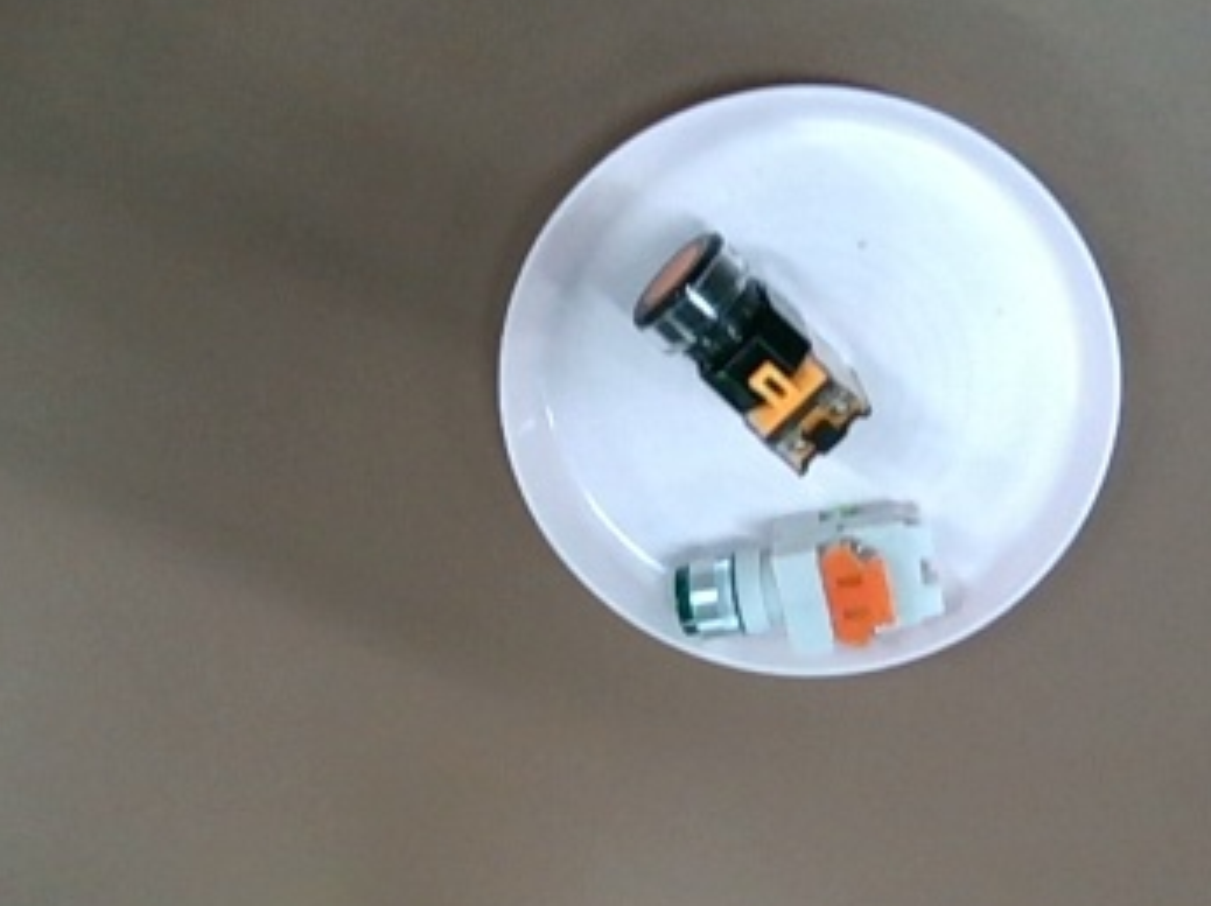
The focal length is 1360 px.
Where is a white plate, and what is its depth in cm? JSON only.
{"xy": [922, 250], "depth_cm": 38.9}
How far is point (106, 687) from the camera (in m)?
0.517
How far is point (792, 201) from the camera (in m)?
0.386
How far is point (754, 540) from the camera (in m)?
0.442
